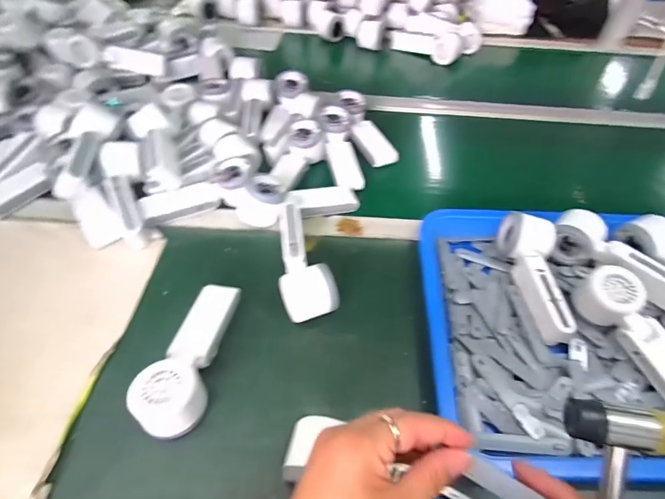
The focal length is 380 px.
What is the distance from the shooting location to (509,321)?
0.437 meters

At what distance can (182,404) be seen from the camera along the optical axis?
1.180 ft

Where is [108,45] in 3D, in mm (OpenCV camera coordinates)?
(-437, -403, 791)

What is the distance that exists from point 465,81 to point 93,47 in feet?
2.976

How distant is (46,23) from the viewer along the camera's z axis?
2.780ft

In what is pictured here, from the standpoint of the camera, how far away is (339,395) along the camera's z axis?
425 mm

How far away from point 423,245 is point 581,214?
0.680 ft

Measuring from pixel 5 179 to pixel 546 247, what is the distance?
769mm

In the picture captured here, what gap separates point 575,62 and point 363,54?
61.6cm

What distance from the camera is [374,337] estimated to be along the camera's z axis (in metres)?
0.448

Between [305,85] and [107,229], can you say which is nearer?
[107,229]

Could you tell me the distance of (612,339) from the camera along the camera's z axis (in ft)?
1.357

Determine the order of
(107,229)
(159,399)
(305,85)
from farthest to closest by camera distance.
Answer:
1. (305,85)
2. (107,229)
3. (159,399)

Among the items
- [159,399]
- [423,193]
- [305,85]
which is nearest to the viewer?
[159,399]

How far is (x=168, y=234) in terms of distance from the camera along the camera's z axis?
552 mm

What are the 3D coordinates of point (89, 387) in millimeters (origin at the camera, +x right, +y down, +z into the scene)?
(-253, 145, 422)

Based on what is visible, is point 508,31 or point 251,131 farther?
point 508,31

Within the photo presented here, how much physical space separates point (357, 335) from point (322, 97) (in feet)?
1.490

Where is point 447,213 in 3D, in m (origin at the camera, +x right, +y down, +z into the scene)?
(0.162, -0.050, 0.526)

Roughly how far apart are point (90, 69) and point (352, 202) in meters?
0.610

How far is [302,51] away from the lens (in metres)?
1.120

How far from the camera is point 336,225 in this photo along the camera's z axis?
0.554 metres

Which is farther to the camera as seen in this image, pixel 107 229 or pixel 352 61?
pixel 352 61
